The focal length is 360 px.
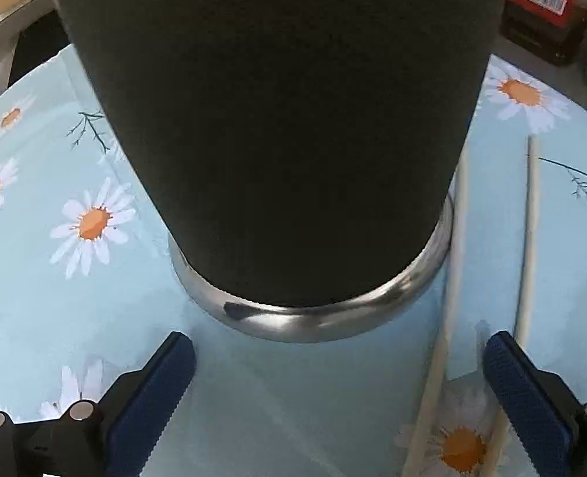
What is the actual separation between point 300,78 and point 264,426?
0.099 m

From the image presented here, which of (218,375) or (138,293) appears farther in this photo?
(138,293)

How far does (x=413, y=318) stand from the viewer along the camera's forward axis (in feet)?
0.384

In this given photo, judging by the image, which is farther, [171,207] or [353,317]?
[353,317]

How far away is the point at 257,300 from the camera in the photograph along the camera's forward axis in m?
0.115

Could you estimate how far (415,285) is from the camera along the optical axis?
0.395ft

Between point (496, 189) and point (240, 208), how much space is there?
0.123 m

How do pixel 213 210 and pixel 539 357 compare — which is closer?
pixel 213 210

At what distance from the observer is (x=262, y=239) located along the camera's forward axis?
8.4 cm

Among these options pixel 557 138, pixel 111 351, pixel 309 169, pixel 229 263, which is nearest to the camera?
pixel 309 169

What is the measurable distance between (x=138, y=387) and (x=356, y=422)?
0.066 meters

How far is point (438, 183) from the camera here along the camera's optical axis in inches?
3.61

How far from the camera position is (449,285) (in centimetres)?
12.1

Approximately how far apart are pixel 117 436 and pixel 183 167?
0.063 metres

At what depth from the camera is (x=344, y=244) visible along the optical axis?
0.292 ft

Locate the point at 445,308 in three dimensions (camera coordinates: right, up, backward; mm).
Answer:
(53, -25, -117)

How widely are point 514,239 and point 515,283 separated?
2.1 centimetres

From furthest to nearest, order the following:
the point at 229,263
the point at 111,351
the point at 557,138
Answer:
the point at 557,138 → the point at 111,351 → the point at 229,263

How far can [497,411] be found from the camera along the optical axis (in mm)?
94

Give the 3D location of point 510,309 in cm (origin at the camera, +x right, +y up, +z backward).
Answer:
(7.9, -2.7, -11.2)

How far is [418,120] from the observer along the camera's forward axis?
64mm

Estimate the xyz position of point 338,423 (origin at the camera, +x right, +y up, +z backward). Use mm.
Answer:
(13, -58, -101)

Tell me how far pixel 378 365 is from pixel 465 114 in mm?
81
